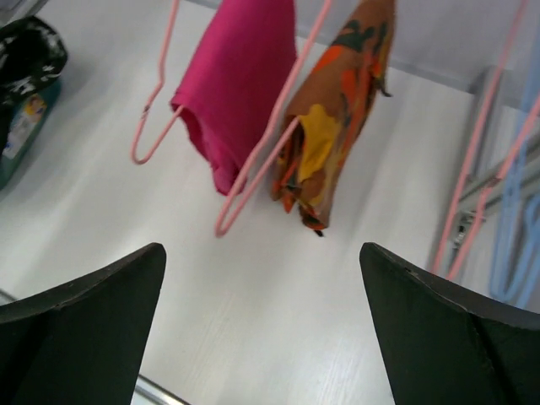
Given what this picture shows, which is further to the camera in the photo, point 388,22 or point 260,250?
point 260,250

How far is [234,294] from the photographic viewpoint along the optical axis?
1.753 feet

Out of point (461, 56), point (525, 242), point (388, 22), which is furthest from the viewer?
point (461, 56)

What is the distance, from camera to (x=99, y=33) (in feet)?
2.425

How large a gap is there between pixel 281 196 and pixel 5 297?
0.496 m

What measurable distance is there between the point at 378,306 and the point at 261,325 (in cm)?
42.0

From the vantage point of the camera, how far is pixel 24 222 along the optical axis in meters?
0.597

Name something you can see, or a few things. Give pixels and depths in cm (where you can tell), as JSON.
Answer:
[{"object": "hanger", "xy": [470, 154]}, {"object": "basket", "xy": [21, 135], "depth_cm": 61.2}]

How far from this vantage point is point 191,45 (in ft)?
2.337

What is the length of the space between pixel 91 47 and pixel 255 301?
25.89 inches

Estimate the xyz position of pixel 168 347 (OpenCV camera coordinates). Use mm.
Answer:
(-159, 222, 513)

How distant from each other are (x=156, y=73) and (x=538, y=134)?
2.163 ft

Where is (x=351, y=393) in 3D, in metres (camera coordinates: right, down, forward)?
(0.119, 0.275, 0.479)

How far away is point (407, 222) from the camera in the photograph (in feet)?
1.832

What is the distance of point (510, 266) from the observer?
0.529 m

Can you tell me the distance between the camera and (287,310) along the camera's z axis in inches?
20.54

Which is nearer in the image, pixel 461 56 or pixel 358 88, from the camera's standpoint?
pixel 358 88

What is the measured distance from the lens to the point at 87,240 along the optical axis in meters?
0.579
